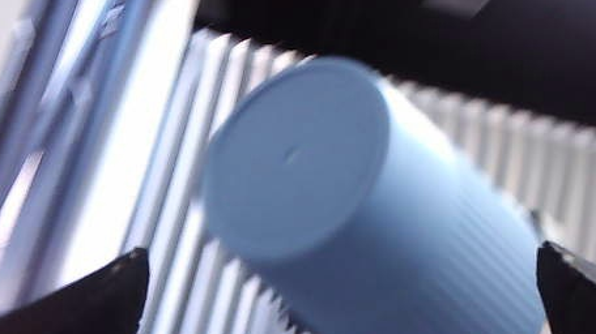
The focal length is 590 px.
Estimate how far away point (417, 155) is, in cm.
17.5
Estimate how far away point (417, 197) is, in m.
0.169
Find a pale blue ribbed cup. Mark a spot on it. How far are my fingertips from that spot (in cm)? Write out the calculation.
Where the fingertips would meet: at (344, 263), depth ≈ 13.3 cm
Pale blue ribbed cup: at (339, 192), depth ≈ 16.5 cm
Ahead = object depth − fingertip depth = 16.5 − 13.3 = 3.2 cm
Right of the fingertips ≈ -0.1 cm
Down from the fingertips ≈ -1.3 cm
Straight-line distance = √(ahead² + right² + down²) = √(3.2² + (-0.1)² + (-1.3)²) = 3.5 cm
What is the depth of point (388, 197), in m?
0.163
